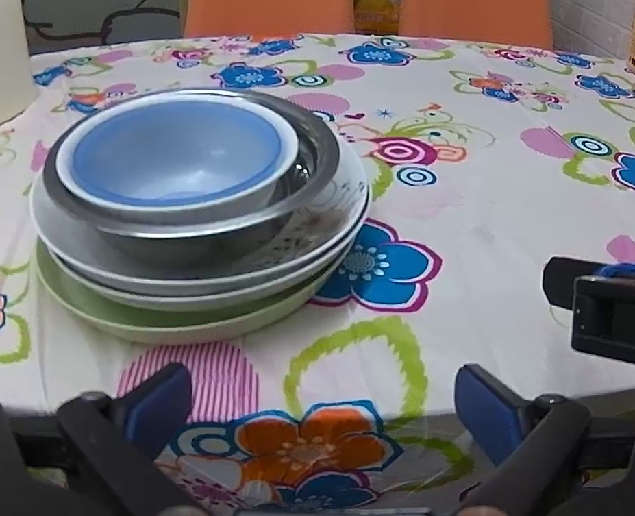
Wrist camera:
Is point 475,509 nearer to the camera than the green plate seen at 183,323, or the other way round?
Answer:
Point 475,509
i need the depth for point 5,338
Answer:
21.8 cm
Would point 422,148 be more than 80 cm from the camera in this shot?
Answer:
No
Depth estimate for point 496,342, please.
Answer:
22.4 cm
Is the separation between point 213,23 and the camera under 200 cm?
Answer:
Yes
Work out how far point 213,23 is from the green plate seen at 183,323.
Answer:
96.1 cm
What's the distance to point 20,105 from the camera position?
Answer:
44.6 cm
